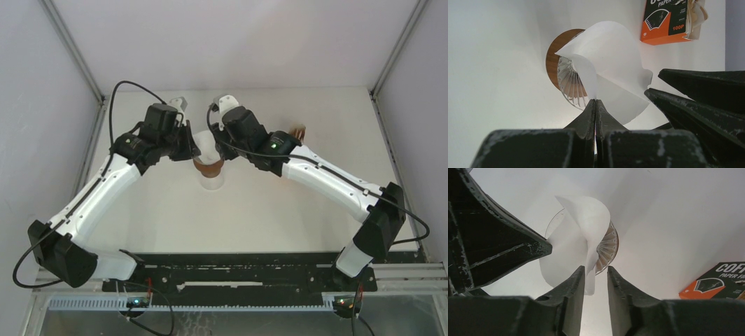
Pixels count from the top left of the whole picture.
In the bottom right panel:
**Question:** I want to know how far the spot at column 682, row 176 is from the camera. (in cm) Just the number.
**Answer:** 40.2

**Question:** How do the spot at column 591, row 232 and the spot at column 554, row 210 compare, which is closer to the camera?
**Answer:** spot at column 591, row 232

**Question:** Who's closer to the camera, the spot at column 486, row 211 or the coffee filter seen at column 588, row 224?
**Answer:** spot at column 486, row 211

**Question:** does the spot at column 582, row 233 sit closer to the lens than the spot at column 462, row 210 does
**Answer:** No.

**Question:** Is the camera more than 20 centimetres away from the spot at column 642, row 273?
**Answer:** Yes.

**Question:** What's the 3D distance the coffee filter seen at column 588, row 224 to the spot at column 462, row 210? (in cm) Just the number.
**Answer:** 11.1

